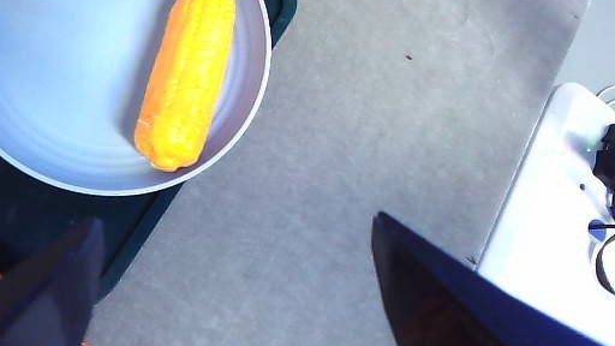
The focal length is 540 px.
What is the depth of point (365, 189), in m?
0.41
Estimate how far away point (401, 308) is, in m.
0.10
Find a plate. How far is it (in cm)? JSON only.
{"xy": [27, 28], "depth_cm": 35.0}
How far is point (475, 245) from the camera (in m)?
0.42
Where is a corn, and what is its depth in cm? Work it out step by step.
Location: (190, 67)
Edge pixels: (155, 58), (225, 79)
Size in the image = √((225 - 155)² + (79 - 58)²) = 73 px
Real size ≈ 4.7 cm
Depth = focal length · real size / size in the image = 540 · 4.7 / 73 = 34.8 cm
